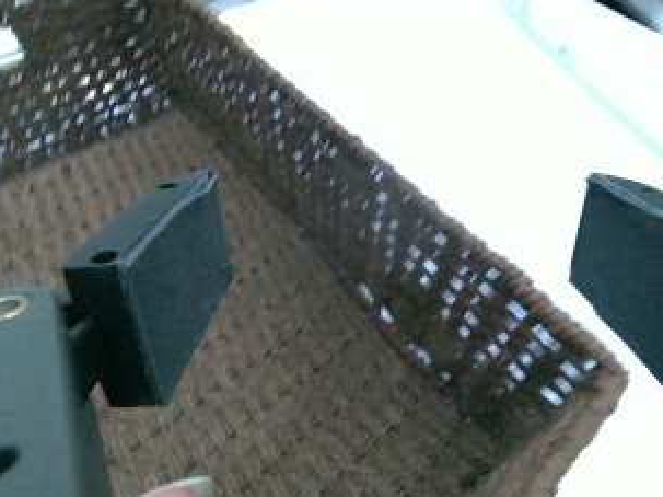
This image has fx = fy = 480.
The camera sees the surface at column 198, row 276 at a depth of 0.098 meters.
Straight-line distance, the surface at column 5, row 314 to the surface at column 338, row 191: 0.197 meters.
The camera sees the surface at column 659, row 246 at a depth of 0.078 meters.
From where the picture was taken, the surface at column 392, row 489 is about 0.237 meters away.
